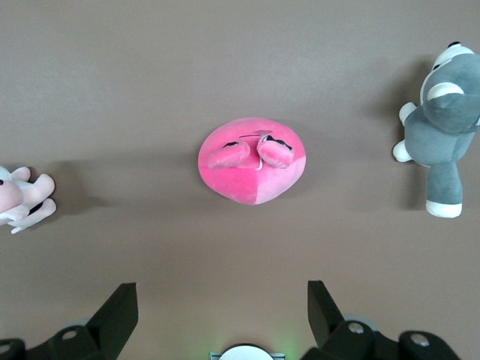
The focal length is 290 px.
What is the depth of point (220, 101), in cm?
56.4
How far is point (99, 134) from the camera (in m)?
0.59
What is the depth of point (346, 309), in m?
0.66
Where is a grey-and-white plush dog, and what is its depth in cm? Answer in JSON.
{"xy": [442, 119], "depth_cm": 42.9}
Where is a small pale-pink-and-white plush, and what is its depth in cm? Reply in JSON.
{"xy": [22, 199], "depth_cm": 54.4}
